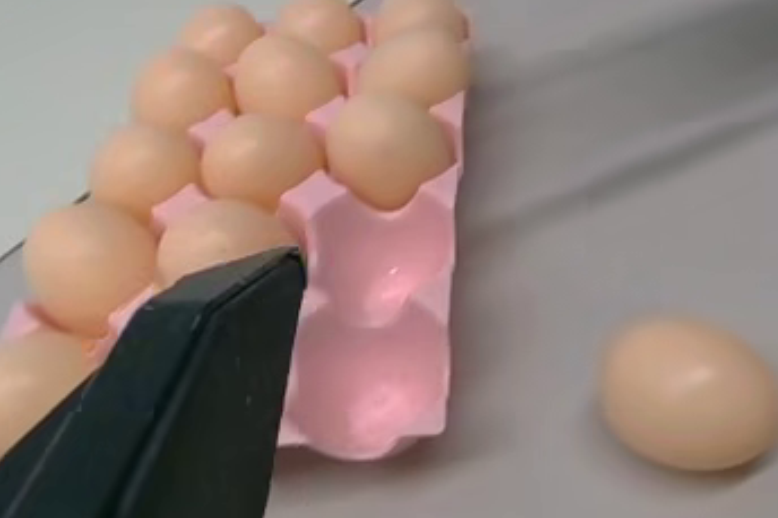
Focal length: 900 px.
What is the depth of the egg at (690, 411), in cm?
22.3
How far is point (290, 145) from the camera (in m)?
0.302
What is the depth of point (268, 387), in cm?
9.0
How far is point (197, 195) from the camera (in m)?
0.298
